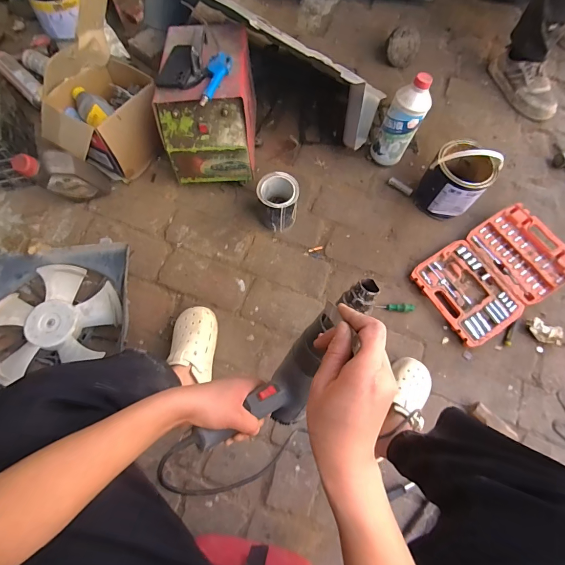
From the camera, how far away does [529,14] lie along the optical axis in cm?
103.6

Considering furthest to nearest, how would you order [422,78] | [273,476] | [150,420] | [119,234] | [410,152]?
1. [410,152]
2. [119,234]
3. [422,78]
4. [273,476]
5. [150,420]

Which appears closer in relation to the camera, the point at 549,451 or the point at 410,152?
the point at 549,451

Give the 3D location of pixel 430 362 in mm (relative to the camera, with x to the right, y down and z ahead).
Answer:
(371, 200, 873)

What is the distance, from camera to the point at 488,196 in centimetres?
109.4

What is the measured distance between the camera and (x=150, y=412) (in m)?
0.380

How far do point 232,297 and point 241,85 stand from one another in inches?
20.34

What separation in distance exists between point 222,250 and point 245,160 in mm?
249

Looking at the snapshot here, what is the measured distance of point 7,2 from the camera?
1.243m

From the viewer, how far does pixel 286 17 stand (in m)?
1.320

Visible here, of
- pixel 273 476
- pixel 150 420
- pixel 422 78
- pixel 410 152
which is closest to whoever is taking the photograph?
pixel 150 420

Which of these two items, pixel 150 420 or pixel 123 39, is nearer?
pixel 150 420

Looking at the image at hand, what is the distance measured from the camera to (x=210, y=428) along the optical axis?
1.333ft

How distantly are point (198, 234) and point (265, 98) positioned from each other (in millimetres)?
541

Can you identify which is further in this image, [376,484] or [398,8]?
[398,8]

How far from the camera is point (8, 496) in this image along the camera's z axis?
0.302 meters

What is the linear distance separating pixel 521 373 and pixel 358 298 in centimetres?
77.5

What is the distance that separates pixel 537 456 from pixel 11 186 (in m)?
1.354

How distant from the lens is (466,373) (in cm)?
86.9

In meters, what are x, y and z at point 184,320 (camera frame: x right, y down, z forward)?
(-0.236, 0.091, 0.835)

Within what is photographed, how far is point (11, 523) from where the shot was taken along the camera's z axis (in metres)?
0.294

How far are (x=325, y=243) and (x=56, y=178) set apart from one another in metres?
0.692

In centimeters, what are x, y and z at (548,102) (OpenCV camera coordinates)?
(85.1, -57.6, 111.3)
